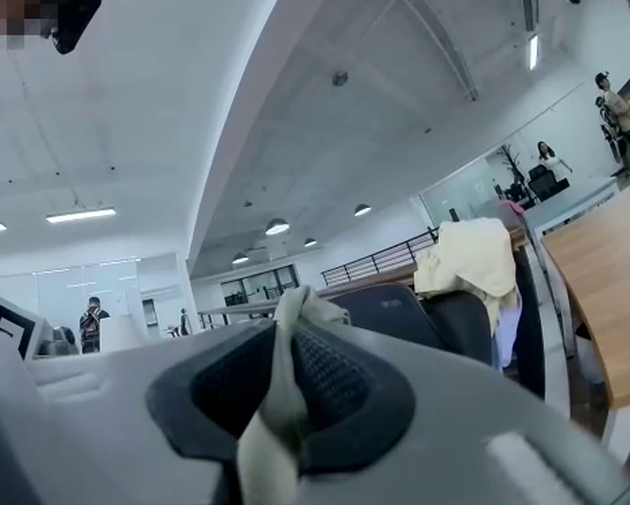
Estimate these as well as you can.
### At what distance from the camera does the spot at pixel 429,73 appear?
approx. 262.1 cm

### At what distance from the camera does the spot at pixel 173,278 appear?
approx. 408.8 cm

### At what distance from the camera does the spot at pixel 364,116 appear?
approx. 335.9 cm

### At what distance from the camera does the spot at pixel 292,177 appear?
approx. 452.1 cm

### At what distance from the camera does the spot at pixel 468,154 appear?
approx. 454.8 cm

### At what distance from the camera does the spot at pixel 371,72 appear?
approx. 239.2 cm

